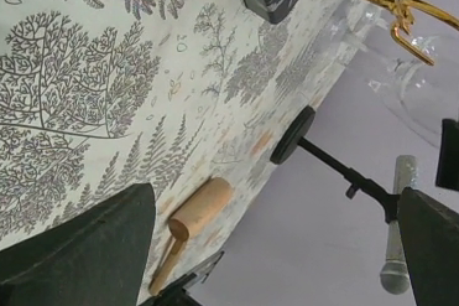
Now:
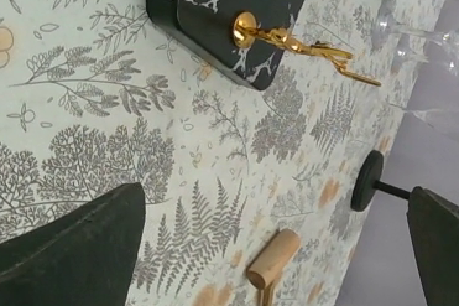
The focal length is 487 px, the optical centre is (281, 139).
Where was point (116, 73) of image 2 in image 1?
out of view
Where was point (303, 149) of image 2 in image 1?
[264, 95]
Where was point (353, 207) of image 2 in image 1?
[272, 159]
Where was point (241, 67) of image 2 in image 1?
out of view
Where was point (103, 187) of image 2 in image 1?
[60, 110]
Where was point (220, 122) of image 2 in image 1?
[213, 48]
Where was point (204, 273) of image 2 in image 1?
hidden
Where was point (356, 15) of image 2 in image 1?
out of view
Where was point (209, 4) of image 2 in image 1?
out of view
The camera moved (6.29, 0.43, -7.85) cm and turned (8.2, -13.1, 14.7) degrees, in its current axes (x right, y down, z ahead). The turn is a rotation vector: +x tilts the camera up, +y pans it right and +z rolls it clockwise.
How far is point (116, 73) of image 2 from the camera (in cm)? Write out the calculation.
In image 1: out of view, so can't triangulate
Estimated depth ≈ 25.0 cm
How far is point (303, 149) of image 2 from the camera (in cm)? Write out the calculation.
In image 1: (264, 95)
Lens distortion: small
With the camera's turn undone = (264, 95) rotated by (-8.2, 13.1, -14.7) degrees = (374, 156)
Disparity in x = 374 − 303 = 71 px
Pixels from centre = 374 − 281 = 93 px
Depth = (focal length × move right − pixels from centre × move ahead) / disparity = (487 × 6.29 − 93 × (-7.85)) / 71 = (3063.23 − (-730.05)) / 71 = 3793.28 / 71 = 53.4 cm
